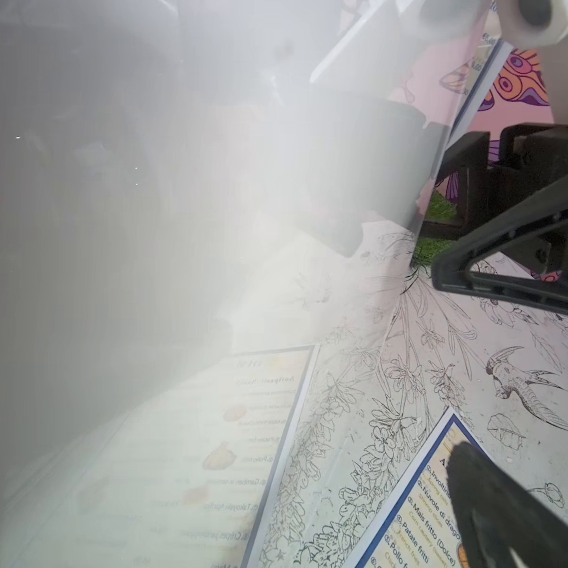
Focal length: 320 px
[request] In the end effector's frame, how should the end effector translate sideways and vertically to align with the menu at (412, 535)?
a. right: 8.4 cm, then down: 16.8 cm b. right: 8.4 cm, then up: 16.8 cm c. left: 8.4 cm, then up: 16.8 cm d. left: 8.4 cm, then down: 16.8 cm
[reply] a
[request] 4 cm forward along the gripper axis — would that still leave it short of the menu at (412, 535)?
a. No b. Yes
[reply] b
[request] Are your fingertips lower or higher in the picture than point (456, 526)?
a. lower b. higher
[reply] b
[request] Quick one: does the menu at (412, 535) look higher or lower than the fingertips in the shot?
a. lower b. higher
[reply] a
